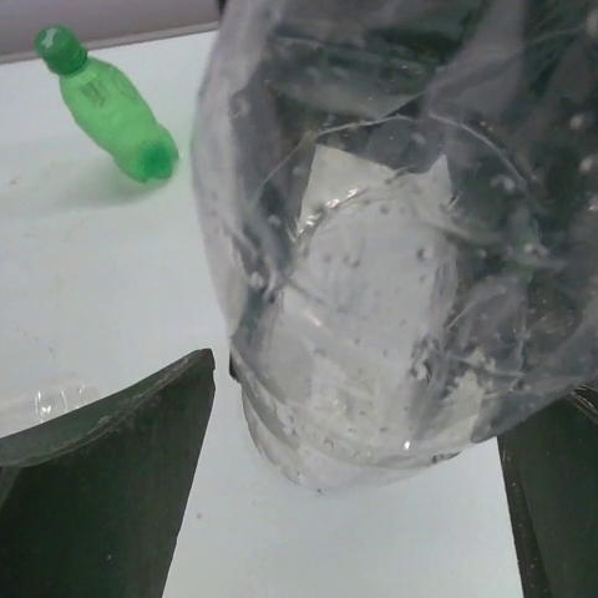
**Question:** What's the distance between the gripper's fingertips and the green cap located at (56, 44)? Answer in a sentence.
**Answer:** It's 14.8 inches.

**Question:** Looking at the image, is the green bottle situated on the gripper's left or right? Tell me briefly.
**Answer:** My answer: left.

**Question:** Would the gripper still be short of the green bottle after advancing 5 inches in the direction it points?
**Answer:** Yes.

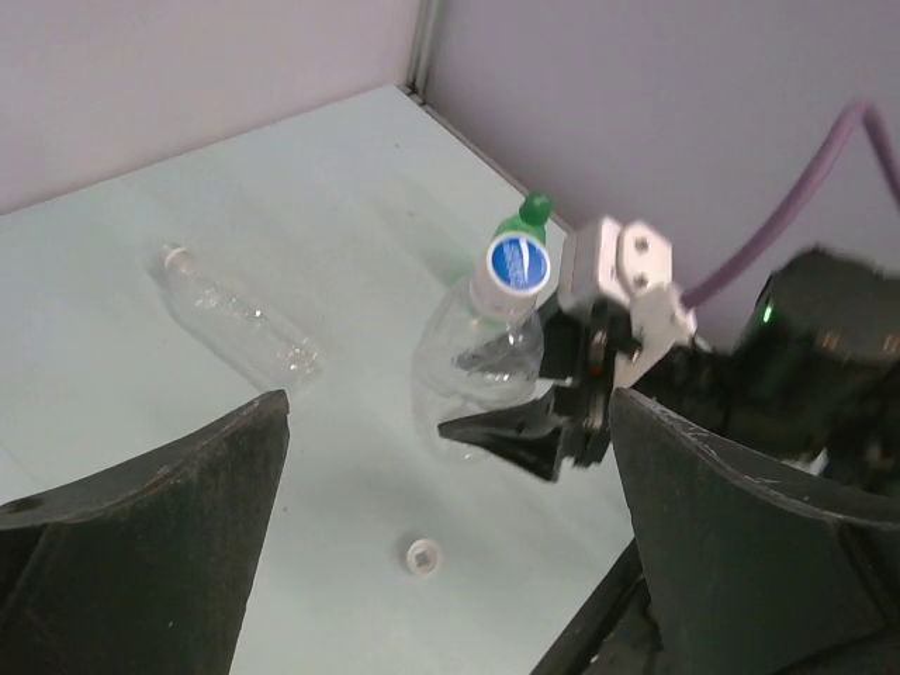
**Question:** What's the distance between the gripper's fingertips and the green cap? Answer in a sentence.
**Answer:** It's 17.7 inches.

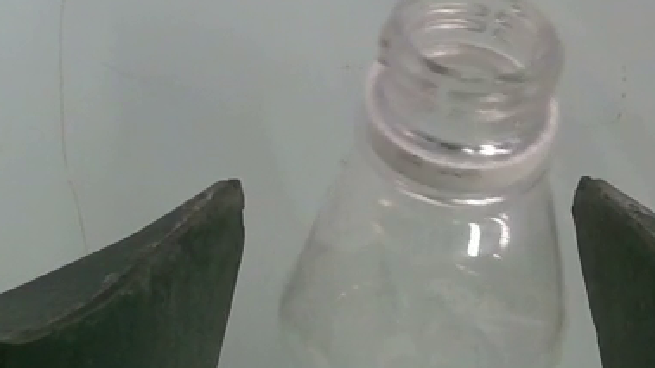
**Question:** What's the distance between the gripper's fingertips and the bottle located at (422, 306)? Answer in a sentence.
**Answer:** It's 6.2 inches.

